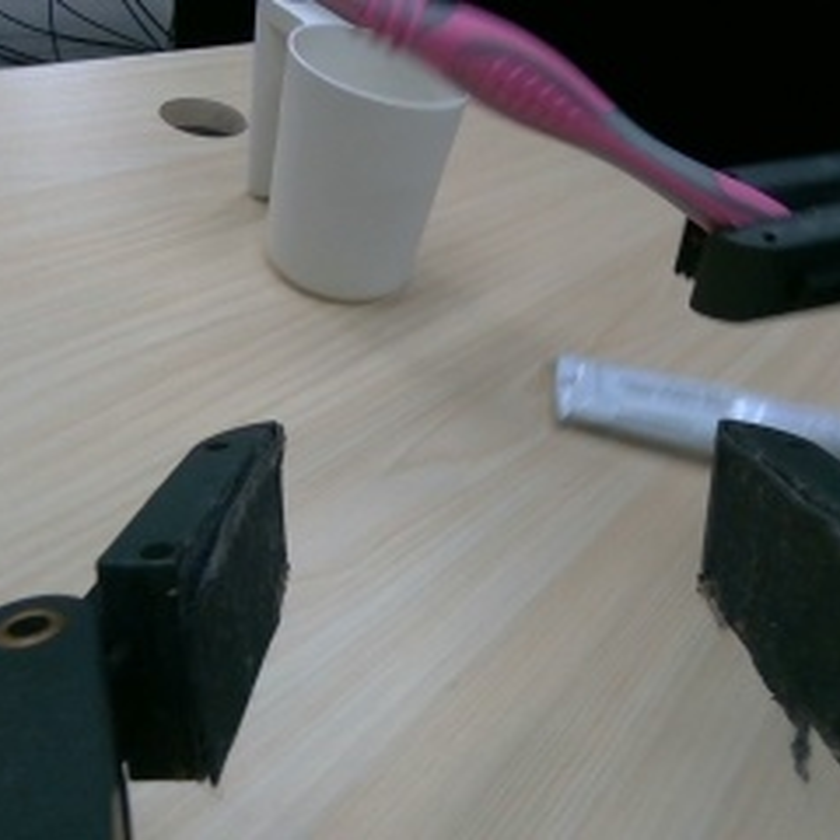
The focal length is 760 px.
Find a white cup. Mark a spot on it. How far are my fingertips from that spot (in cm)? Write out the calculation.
Where the fingertips would meet: pixel (506, 463), depth ~ 11.2 cm
White cup: pixel (369, 110), depth ~ 27.5 cm
Forward = object depth - fingertip depth = 27.5 - 11.2 = 16.3 cm
Right of the fingertips ~ -3.4 cm
Down from the fingertips ~ -11.9 cm
Straight-line distance = sqrt(forward**2 + right**2 + down**2) = sqrt(16.3**2 + (-3.4)**2 + (-11.9)**2) = 20.5 cm
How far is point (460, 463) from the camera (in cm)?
28.8
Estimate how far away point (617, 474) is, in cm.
30.7
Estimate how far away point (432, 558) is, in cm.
25.5
